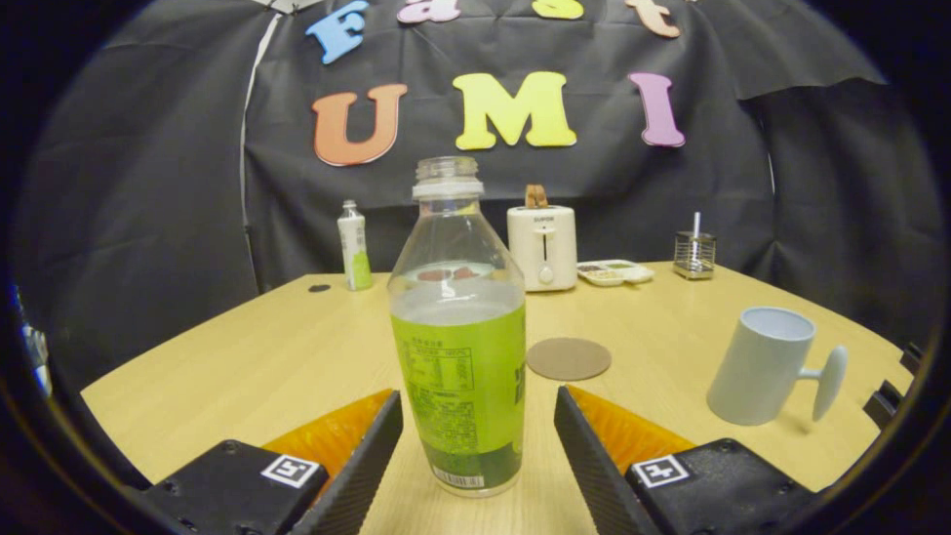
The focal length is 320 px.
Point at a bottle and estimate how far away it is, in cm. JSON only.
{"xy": [455, 283], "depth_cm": 12.0}
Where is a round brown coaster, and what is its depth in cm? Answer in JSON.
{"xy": [564, 358], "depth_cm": 31.8}
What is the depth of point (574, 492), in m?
0.144
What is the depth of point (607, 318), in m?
0.413
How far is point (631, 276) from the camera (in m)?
0.567
